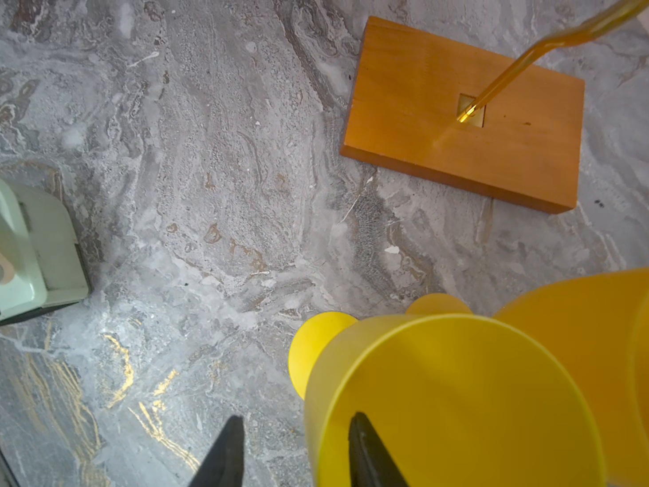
Operator: What tool-frame translation puts the tip on the mint-green crank sharpener? Reply in plain English.
Robot: The TCP reaches the mint-green crank sharpener after a tool-frame translation of 6.7 in left, 0.7 in up and 3.6 in forward.
